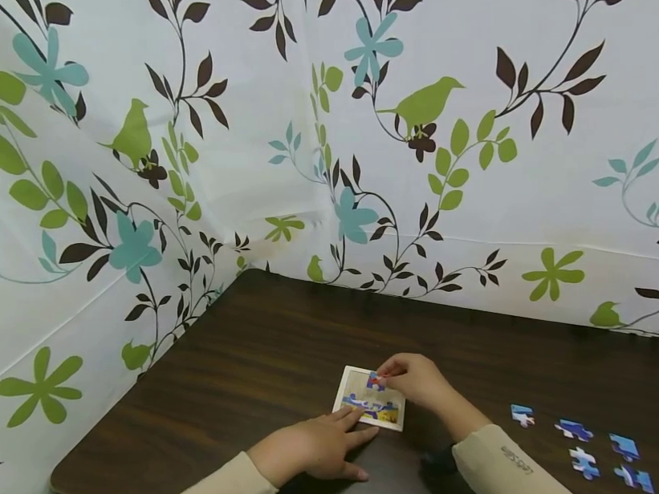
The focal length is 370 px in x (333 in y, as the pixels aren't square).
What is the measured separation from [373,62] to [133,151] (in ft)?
1.14

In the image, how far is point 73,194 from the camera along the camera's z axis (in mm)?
417

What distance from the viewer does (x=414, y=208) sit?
63.7 cm

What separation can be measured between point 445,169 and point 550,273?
11.84 inches

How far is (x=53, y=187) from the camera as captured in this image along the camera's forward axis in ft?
1.28

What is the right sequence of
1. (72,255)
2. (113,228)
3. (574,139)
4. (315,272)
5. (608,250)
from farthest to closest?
1. (315,272)
2. (608,250)
3. (574,139)
4. (113,228)
5. (72,255)

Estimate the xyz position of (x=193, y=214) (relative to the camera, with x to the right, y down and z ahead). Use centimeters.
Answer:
(-22.4, -6.0, 59.9)

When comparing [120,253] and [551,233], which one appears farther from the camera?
[551,233]

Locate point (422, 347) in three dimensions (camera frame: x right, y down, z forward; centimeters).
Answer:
(18.1, 21.8, 72.6)

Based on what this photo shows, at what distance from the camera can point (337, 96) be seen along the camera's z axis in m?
0.56

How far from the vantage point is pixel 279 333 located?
2.444ft

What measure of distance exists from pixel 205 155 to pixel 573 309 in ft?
2.47

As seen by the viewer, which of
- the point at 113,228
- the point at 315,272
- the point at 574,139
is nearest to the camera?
the point at 113,228

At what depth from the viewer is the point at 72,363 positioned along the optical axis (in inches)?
18.55

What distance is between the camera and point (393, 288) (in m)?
0.79

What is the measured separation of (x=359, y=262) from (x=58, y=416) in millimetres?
546

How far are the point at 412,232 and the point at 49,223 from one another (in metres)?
0.53

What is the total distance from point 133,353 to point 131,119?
15.88 inches

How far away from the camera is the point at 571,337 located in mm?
764

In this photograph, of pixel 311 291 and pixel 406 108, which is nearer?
pixel 406 108

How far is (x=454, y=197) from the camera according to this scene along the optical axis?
2.015 ft

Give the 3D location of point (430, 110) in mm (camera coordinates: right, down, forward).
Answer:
(147, -220, 544)
